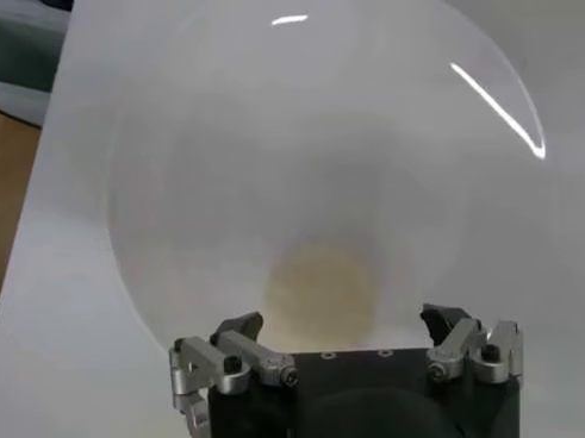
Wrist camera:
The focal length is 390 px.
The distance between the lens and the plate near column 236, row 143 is 28.8 centimeters.
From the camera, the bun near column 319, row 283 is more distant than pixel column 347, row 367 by 13.2 centimeters.
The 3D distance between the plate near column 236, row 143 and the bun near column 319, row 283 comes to 11.8 centimeters.
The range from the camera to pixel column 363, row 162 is 29.0 centimeters.
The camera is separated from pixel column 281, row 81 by 28.8 centimeters.
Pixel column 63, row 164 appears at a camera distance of 28.8 centimeters.
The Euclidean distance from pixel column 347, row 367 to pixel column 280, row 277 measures 13.8 centimeters.
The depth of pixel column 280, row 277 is 28.6 centimeters.
